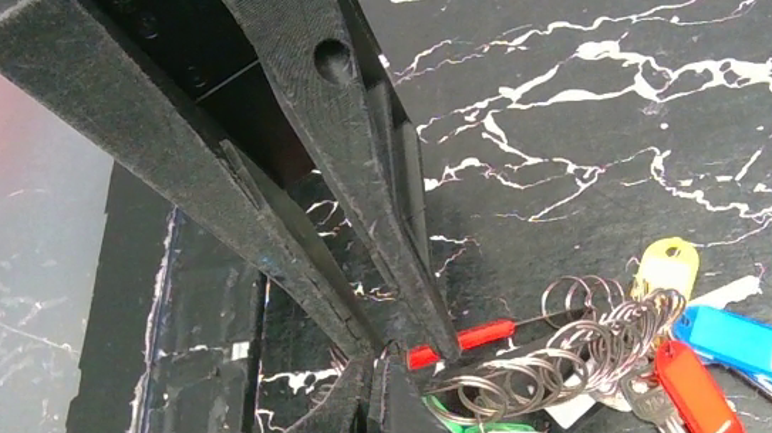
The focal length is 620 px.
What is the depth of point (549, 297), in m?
0.273
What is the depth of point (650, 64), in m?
0.295
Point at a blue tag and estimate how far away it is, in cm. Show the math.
Location: (742, 347)
Opposite edges: (735, 368), (752, 321)
Span in pixels = √((752 − 735)² + (368 − 321)²) = 50 px
Actual span ≈ 1.8 cm
Depth = focal length × actual span ÷ span in pixels = 620 × 1.8 ÷ 50 = 22.3 cm
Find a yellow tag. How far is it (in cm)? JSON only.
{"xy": [666, 266], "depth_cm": 24.4}
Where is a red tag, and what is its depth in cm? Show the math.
Location: (700, 408)
Opposite edges: (680, 415), (721, 390)
Span in pixels = √((721 − 680)² + (415 − 390)²) = 48 px
Actual span ≈ 1.7 cm
Depth = focal length × actual span ÷ span in pixels = 620 × 1.7 ÷ 48 = 22.0 cm
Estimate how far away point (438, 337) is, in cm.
15.6
